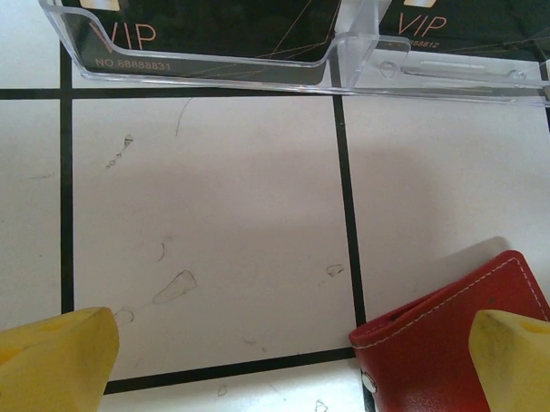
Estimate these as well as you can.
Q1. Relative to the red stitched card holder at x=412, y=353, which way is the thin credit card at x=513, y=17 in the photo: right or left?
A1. Right

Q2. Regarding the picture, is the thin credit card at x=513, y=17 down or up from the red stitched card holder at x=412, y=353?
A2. Up

